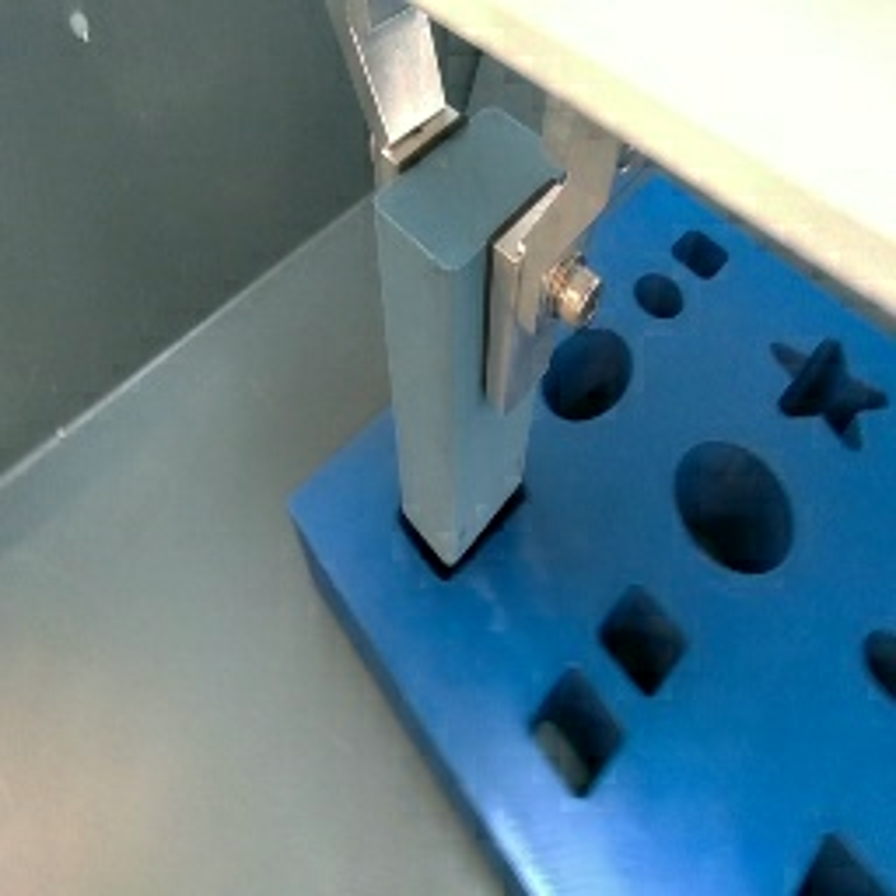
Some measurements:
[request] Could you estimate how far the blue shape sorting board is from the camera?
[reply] 0.189 m, roughly.
